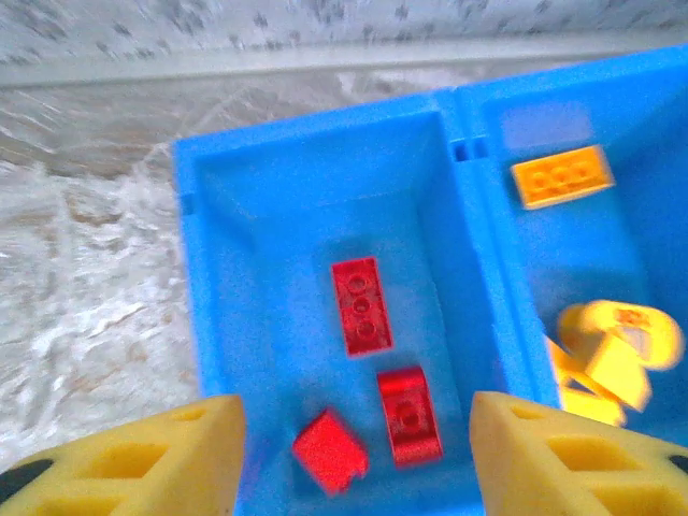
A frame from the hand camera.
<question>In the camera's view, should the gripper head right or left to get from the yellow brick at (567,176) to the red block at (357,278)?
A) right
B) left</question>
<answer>B</answer>
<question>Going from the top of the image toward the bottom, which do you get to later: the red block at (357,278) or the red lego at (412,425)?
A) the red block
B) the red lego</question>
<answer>B</answer>
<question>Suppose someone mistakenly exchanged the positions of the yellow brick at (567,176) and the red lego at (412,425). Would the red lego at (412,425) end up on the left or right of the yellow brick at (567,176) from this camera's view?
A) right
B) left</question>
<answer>A</answer>
